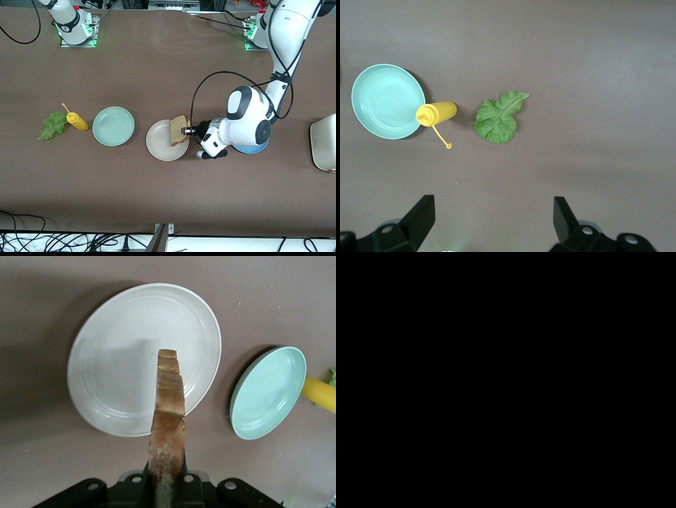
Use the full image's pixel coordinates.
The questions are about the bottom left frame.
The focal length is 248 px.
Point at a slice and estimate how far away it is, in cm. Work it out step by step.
Location: (168, 415)
Endpoints: (151, 432), (185, 434)
Span in the image = √((185 − 151)² + (434 − 432)²) = 34 px
Actual span ≈ 1.7 cm
Depth = focal length × actual span ÷ span in the image = 248 × 1.7 ÷ 34 = 12.4 cm
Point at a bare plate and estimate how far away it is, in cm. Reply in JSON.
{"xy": [125, 358], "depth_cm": 29.8}
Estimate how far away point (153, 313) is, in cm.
29.2
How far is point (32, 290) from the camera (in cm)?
22.5
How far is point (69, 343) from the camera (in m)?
0.262
